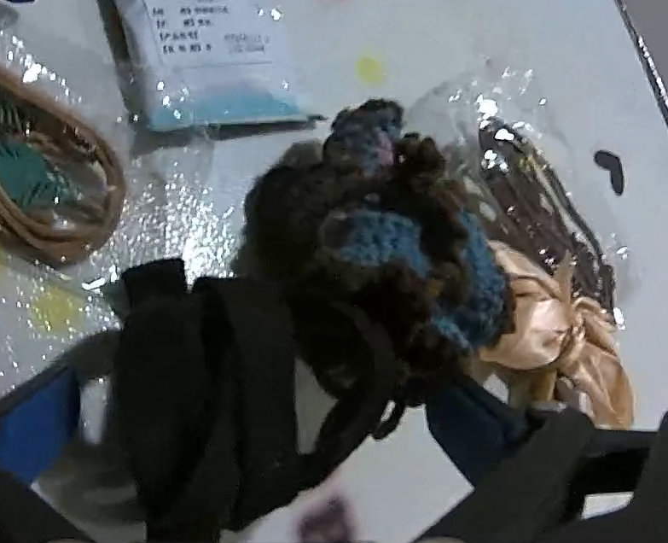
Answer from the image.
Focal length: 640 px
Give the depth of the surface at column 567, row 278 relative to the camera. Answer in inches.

9.4 in

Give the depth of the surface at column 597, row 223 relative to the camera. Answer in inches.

12.6 in

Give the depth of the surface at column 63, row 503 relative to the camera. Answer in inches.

6.1 in

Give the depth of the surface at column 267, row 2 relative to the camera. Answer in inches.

8.8 in

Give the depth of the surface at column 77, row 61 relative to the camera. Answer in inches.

7.2 in

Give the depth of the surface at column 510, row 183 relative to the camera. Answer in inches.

9.8 in

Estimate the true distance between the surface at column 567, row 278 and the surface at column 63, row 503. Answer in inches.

7.7 in

